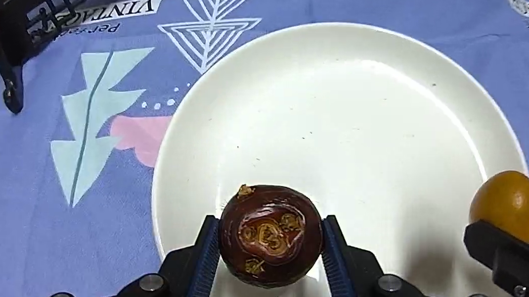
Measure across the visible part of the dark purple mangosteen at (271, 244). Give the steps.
Actual span ≈ 3.9 cm
Endpoints: (271, 185), (271, 288)
Apparent span = 288 - 185 = 103 px
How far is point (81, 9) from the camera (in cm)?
32.4
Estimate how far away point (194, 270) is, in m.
0.084
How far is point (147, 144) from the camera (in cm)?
22.4
